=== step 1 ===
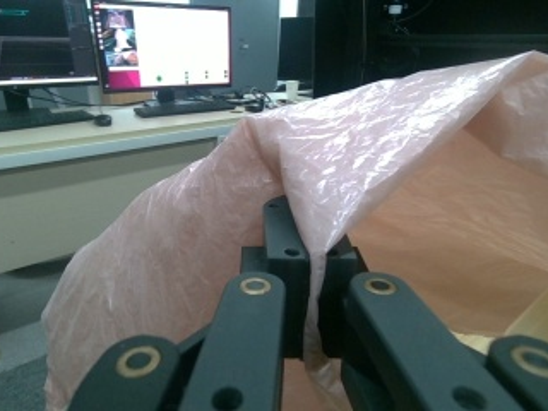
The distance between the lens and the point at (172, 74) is 164 cm.
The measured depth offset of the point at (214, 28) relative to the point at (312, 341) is 158 cm.
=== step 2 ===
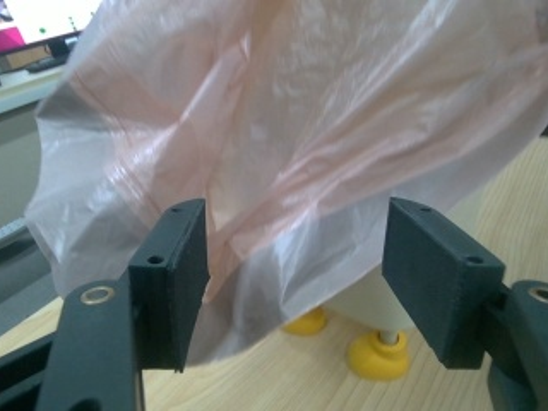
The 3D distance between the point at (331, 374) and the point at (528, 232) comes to 26 cm.
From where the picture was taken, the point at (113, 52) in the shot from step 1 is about 146 cm away.
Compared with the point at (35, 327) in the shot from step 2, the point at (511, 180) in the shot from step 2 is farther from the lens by 8 cm.
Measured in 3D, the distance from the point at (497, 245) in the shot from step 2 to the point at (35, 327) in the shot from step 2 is 50 cm.
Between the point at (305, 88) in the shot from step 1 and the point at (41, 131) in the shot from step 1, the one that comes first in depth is the point at (41, 131) in the shot from step 1.
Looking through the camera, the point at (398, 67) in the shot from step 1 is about 140 cm away.
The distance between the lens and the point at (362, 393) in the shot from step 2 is 28 cm.
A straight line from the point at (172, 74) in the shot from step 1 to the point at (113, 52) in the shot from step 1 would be 26 cm long.
